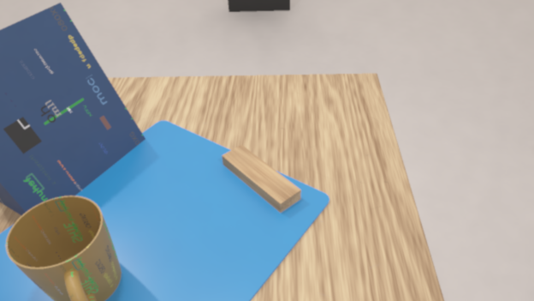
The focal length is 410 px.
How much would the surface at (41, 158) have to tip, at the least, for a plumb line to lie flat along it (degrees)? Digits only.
25

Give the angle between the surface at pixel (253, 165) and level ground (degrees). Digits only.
0

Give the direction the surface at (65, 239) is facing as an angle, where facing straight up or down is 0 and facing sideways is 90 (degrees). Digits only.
85

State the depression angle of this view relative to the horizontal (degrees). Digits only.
40

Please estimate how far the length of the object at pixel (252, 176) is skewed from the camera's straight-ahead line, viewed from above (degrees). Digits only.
39

